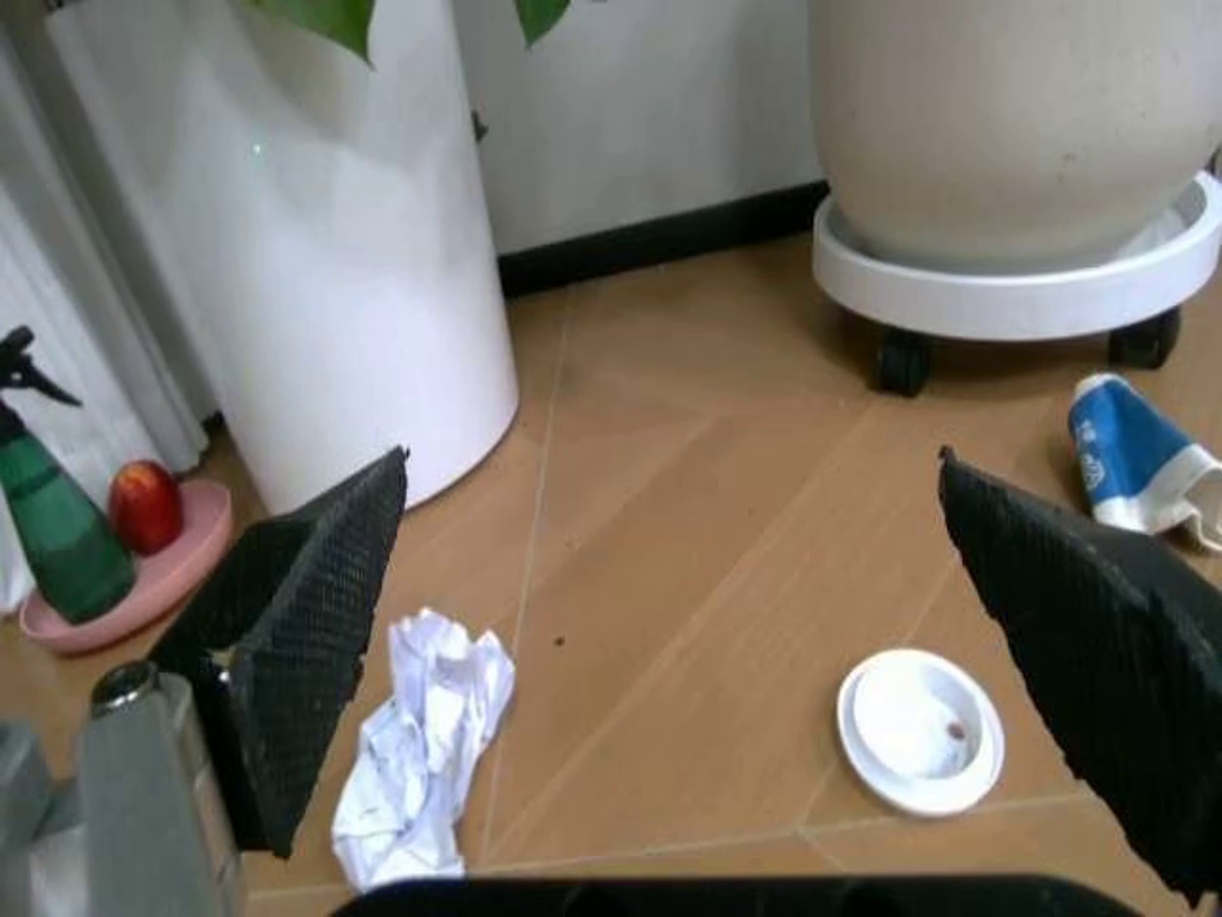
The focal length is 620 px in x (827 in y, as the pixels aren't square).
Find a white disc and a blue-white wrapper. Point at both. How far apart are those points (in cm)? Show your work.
White disc: at (921, 726), depth ≈ 39.4 cm
Blue-white wrapper: at (1140, 461), depth ≈ 47.5 cm
Offset in the image plane ≈ 24.9 cm
Depth offset = 47.5 − 39.4 = 8.1 cm
Distance = √(offset in the image plane² + depth offset²) = √(24.9² + 8.1²) = 26.2 cm
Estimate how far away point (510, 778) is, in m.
0.437
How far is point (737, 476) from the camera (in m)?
0.627
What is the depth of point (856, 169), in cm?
64.8
